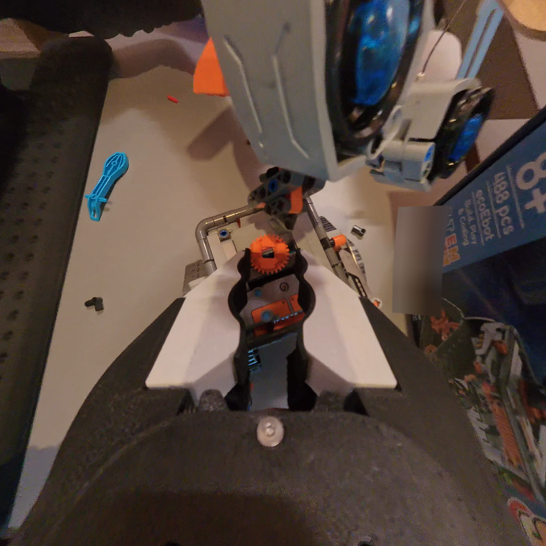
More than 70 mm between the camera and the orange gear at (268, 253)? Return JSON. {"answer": true}
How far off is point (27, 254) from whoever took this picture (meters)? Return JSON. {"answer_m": 0.262}
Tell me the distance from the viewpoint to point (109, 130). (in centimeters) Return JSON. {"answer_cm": 32.5}
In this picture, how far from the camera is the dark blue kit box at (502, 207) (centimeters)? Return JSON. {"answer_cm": 14.3}
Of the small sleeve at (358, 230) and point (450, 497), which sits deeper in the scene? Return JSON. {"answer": "small sleeve at (358, 230)"}
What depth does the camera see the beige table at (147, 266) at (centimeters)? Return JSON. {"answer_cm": 27.7}
